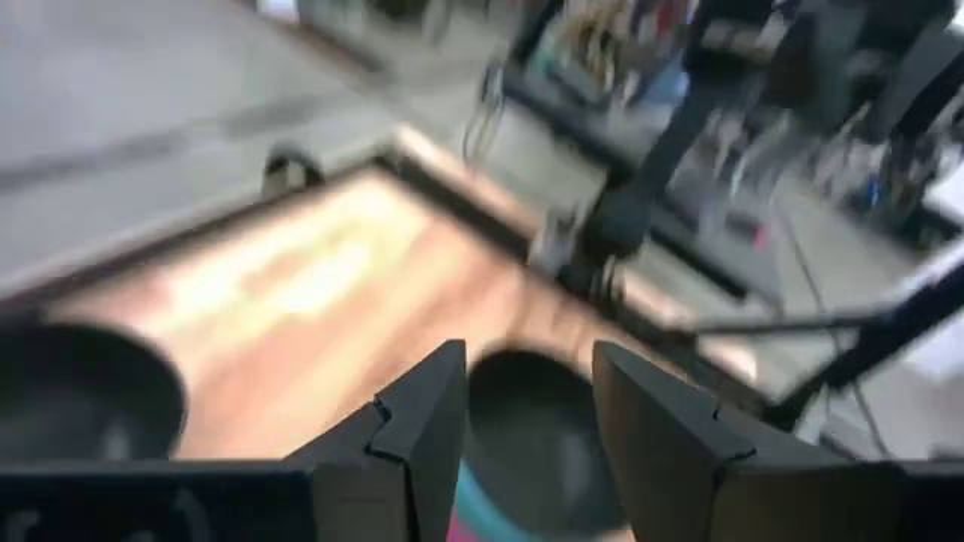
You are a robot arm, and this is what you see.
| the black bowl seen at (92, 390) offset left or right of the gripper | 0.29 metres to the left. |
| approach-axis distance from the gripper tips to the black bowl seen at (92, 390) | 0.19 metres. |
